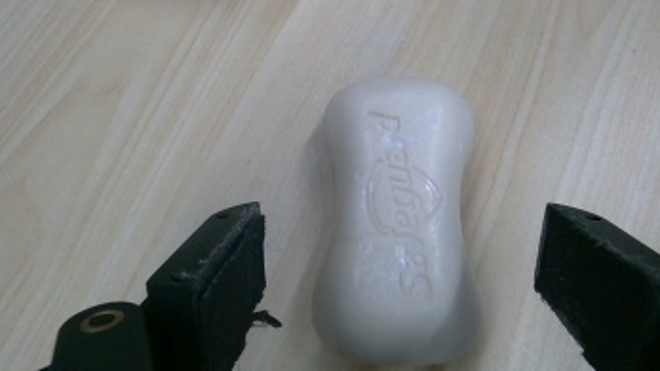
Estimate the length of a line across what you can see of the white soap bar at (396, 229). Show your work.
True size ≈ 8.8 cm
Opposite edges: (396, 78), (396, 362)
Size in the image = 362 - 78 = 284 px
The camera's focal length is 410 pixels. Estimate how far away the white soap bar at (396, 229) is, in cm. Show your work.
Distance from the camera = focal length × true size / size in the image = 410 × 8.8 / 284 = 12.7 cm
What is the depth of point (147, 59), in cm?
17.4
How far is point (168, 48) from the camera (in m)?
0.175
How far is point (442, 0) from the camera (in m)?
0.176
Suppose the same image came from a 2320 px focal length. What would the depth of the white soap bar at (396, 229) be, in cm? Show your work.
Distance from the camera = focal length × true size / size in the image = 2320 × 8.8 / 284 = 71.9 cm
